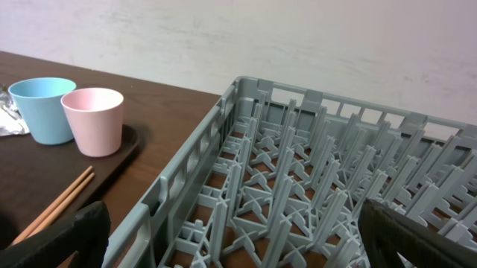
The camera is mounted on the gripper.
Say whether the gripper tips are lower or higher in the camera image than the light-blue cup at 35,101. Lower.
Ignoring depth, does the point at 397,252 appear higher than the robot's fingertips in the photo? No.
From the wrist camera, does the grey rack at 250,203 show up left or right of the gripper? right
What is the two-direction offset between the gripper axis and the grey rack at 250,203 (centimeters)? 1.7 to the right, 13.2 down
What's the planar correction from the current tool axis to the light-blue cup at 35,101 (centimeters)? 26.2 to the left, 2.1 down
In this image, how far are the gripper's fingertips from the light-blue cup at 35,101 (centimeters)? 34.6
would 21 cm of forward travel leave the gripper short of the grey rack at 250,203 No.
